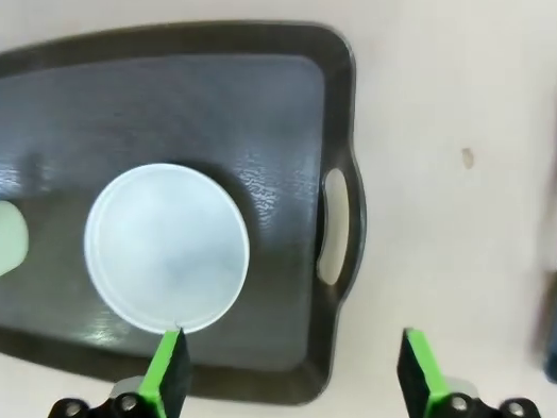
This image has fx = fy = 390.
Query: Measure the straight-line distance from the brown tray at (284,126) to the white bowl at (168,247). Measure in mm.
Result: about 125 mm
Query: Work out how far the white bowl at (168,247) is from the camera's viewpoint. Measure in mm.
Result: about 280 mm
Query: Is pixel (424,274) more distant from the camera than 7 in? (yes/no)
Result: yes
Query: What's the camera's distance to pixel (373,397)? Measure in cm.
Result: about 30.4 cm
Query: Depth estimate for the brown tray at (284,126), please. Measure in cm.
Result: about 28.1 cm
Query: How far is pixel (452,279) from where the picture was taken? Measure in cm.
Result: about 28.8 cm
